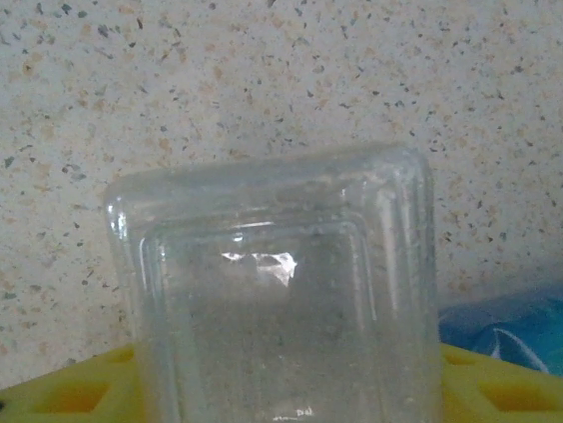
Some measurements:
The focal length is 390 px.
depth of pixel (342, 87) ... 14.4 centimeters
depth to pixel (476, 300) ... 15.0 centimeters
camera depth of pixel (416, 234) ... 7.3 centimeters
pixel (498, 101) distance from lens ... 16.2 centimeters
pixel (304, 386) distance to camera ... 7.3 centimeters
lens-to-pixel (456, 309) distance ... 14.2 centimeters
